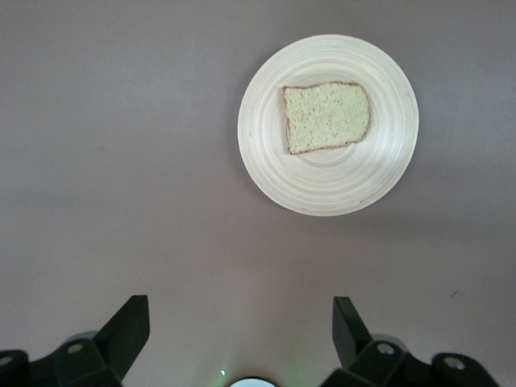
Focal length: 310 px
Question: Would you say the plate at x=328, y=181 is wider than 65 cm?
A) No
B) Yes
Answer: A

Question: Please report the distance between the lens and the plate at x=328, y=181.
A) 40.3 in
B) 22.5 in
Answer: B

